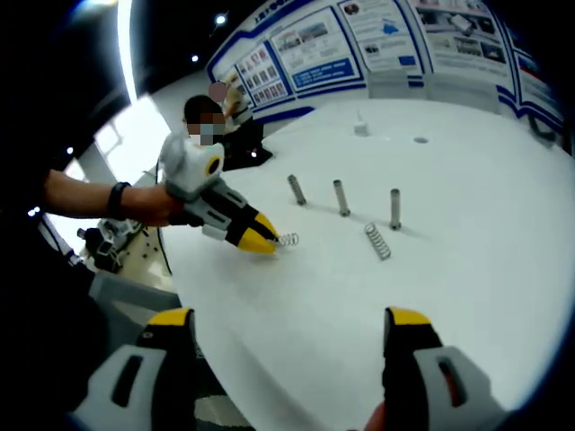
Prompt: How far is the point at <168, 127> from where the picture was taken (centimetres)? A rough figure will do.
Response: 314 cm

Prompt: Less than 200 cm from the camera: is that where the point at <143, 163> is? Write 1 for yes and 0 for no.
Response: 0

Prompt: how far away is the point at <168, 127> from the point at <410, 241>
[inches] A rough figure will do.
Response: 182 in

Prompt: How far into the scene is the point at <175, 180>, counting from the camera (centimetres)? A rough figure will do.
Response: 19 cm

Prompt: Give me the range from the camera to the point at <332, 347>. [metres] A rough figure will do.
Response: 0.15 m

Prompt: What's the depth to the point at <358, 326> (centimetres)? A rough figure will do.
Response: 16 cm

